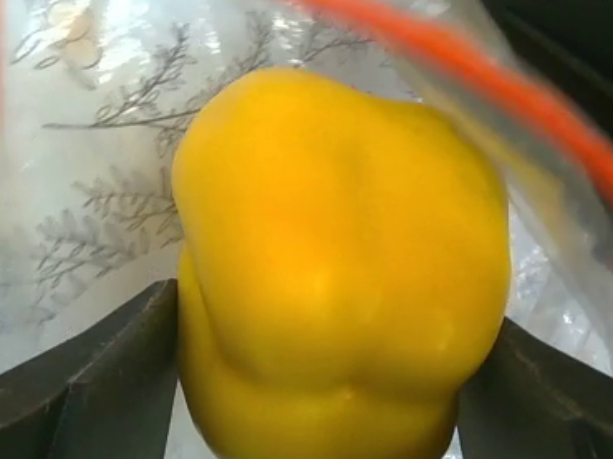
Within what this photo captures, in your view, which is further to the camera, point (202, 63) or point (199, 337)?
point (202, 63)

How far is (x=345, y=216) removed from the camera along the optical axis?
0.361 ft

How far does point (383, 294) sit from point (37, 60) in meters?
0.10

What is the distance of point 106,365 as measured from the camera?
9.7 cm

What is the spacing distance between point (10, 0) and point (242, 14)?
0.190ft

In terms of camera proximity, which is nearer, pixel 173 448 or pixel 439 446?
pixel 439 446

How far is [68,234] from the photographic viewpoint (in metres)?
0.16

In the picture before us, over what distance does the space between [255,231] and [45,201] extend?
73 mm

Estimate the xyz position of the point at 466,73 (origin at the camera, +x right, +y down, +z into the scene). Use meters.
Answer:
(0.036, -0.035, 0.147)

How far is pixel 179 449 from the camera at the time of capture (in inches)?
7.29

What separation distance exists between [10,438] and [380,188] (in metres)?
0.07

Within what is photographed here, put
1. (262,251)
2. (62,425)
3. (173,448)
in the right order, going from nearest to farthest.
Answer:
(62,425)
(262,251)
(173,448)

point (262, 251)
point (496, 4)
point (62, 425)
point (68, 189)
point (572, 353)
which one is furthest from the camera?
point (572, 353)

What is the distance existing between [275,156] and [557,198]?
0.06 metres

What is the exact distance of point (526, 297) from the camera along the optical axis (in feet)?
0.85

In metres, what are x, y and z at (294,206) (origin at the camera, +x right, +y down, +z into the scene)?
(-0.002, -0.004, 0.109)

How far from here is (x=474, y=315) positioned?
109mm

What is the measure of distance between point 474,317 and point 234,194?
46 millimetres

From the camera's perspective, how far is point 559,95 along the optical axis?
131 millimetres

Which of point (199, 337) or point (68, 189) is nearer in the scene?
point (199, 337)

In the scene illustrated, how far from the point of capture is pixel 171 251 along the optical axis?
175 mm

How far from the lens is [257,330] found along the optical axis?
0.10 m

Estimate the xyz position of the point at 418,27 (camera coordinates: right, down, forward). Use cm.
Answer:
(2.7, -4.9, 15.6)
